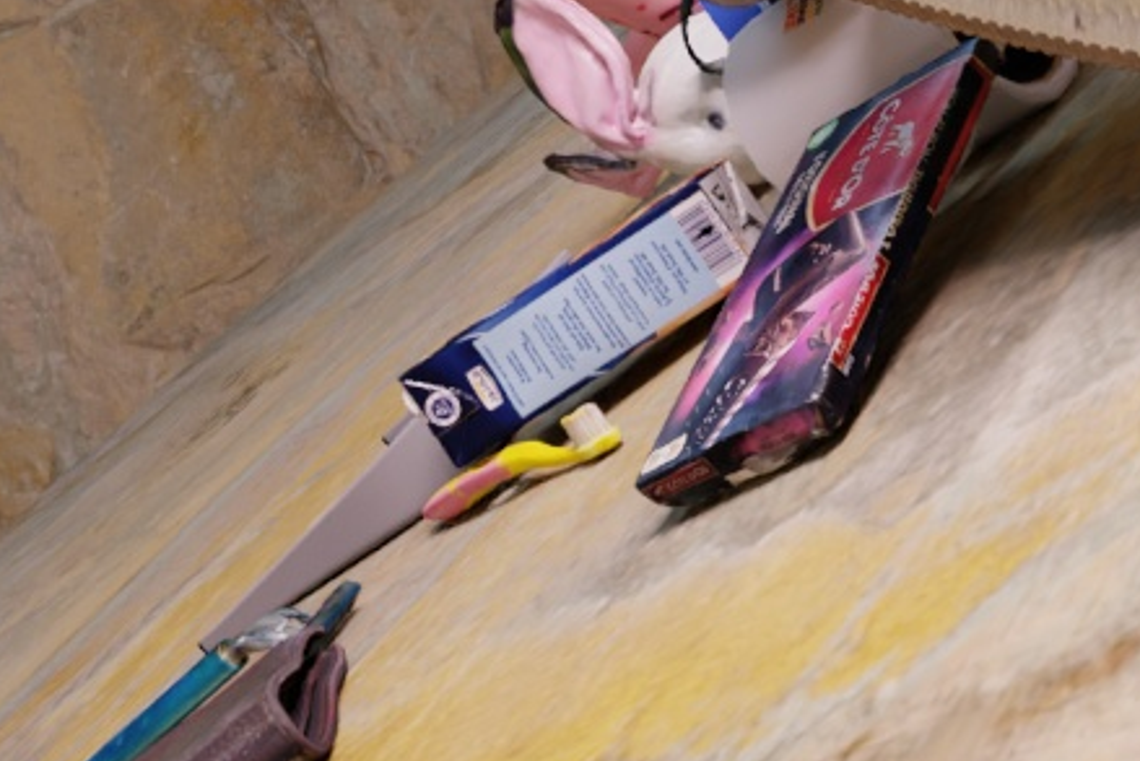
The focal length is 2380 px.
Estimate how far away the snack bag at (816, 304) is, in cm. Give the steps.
Endpoints: (937, 59), (719, 496)
Physical span: about 13.4 cm
Apparent span = sqrt((937 - 719)^2 + (496 - 59)^2) = 488 px
Depth = focal length * physical span / apparent span = 2380 * 13.4 / 488 = 65.4 cm
